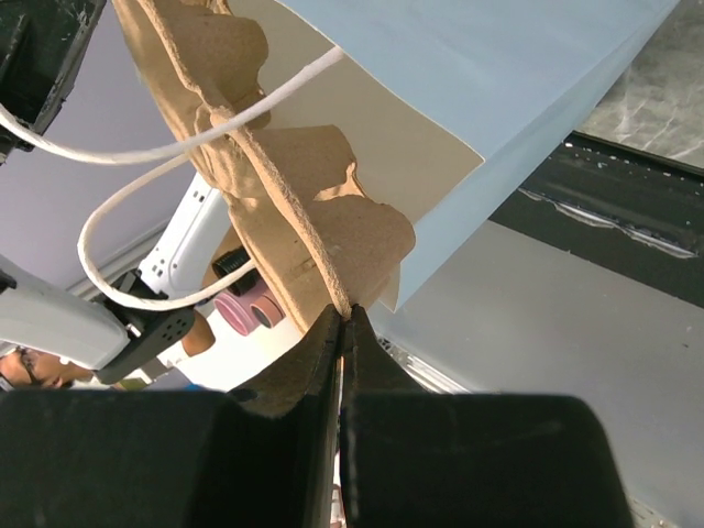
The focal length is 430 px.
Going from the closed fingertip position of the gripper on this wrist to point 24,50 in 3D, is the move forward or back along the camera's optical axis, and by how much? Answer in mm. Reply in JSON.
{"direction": "forward", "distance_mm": 68}

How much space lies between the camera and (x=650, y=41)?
30.5 cm

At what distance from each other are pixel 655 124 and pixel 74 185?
0.748 m

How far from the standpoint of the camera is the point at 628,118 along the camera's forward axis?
0.343m

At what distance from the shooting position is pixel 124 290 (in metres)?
0.513

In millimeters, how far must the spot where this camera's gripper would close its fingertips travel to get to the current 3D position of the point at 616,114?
323

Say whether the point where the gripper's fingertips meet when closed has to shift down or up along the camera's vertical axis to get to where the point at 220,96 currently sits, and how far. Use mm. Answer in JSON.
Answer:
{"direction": "up", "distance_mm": 79}

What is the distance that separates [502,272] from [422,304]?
0.604 ft

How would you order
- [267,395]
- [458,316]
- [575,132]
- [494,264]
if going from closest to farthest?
[267,395] → [575,132] → [494,264] → [458,316]

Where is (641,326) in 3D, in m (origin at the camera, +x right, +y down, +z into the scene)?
(0.292, 0.067, 0.444)

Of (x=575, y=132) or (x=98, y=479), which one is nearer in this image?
(x=98, y=479)

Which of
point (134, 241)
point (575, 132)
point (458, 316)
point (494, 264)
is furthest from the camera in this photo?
point (134, 241)

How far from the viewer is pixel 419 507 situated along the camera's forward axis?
1.13 inches

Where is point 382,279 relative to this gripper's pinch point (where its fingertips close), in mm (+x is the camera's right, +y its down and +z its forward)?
(13, -12, 8)

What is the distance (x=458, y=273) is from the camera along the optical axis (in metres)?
0.589

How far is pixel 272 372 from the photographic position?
3.51 inches

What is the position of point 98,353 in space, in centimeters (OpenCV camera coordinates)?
(-28.6, 10.0, 46.8)

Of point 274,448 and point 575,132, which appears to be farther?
point 575,132

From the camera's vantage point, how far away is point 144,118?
0.693 metres

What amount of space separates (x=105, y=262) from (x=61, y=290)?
38.1 centimetres

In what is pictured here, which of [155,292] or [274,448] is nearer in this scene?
[274,448]

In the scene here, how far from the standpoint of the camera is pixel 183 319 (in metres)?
0.536

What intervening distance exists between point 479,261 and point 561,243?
117 mm

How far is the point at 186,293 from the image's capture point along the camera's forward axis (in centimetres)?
53.2

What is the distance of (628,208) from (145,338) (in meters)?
0.523

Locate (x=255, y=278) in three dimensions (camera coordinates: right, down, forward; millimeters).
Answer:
(-206, 34, 856)

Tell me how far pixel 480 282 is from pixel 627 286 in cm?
17.9
